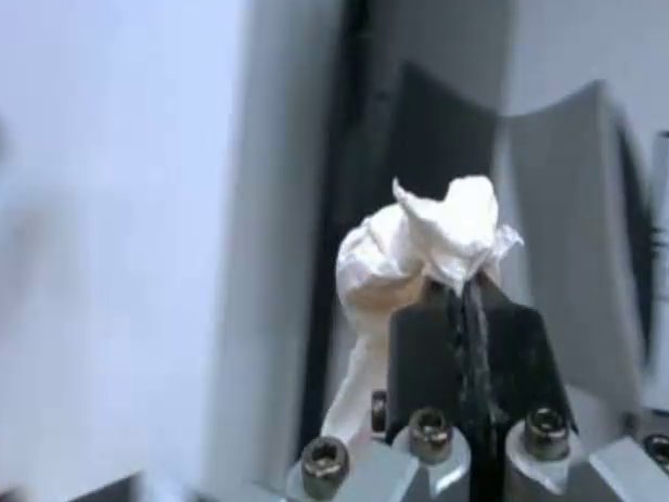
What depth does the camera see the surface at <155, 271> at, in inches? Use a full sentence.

Measured from the camera, the surface at <155, 271> is 32.1 in away.

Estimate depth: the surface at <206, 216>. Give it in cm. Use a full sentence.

The surface at <206, 216> has a depth from the camera of 77.9 cm.

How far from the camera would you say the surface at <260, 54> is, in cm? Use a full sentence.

Measured from the camera, the surface at <260, 54> is 76.6 cm away.

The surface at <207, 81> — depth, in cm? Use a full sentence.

Seen from the camera, the surface at <207, 81> lies at a depth of 78.2 cm.

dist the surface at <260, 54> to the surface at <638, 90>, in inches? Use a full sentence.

The straight-line distance between the surface at <260, 54> and the surface at <638, 90> is 84.6 in.

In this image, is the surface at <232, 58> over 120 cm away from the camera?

no

